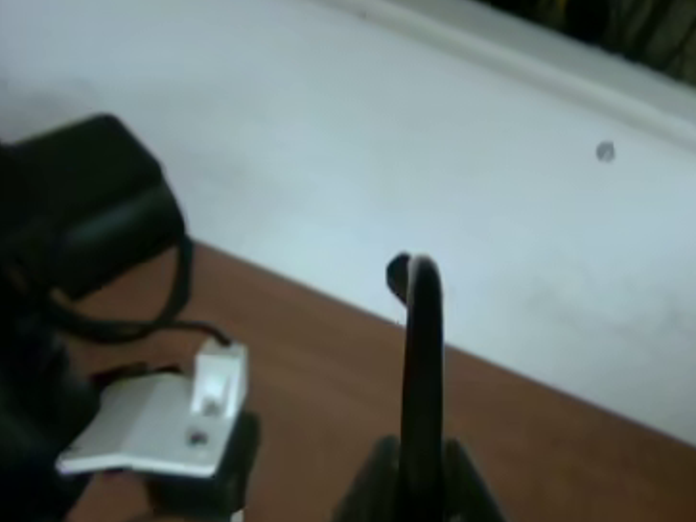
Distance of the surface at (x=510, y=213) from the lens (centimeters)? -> 60.2 centimeters
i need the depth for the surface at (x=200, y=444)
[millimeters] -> 274 millimeters
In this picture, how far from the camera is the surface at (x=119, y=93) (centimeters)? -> 68.9 centimeters
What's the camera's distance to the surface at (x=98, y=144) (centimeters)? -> 27.4 centimeters
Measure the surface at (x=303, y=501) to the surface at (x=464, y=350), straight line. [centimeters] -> 26.9 centimeters
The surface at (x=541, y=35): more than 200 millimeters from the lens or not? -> Yep
